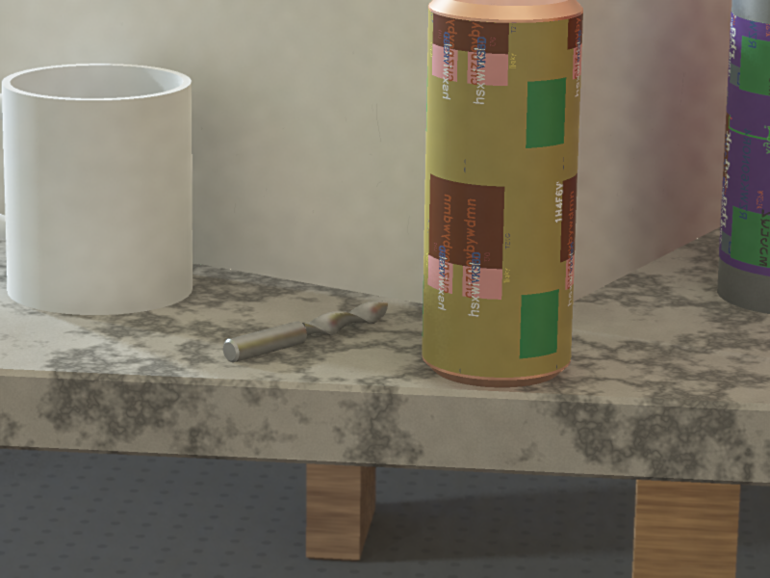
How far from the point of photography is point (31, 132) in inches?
37.88

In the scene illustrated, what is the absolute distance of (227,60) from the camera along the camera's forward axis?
1.02 metres

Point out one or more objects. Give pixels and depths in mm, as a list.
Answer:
- can (500, 189): 872 mm

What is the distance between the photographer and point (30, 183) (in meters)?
0.97

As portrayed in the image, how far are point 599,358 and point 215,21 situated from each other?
0.21m

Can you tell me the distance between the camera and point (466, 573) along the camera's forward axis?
291.4cm

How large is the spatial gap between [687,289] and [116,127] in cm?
23.7

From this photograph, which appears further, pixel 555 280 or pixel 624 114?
pixel 624 114

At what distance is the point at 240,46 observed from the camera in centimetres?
101.2

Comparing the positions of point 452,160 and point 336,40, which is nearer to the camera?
point 452,160

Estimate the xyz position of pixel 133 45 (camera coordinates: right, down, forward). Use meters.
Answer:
(-0.102, -0.098, 1.039)

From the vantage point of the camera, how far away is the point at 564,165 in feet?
2.88

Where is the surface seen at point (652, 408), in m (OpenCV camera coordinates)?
(0.092, 0.041, 0.885)

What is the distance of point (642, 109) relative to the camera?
3.378 feet

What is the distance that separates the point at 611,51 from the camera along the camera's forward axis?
997 mm

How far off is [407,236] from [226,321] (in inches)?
3.12

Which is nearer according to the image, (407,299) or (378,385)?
(378,385)

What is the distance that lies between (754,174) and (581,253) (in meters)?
0.07
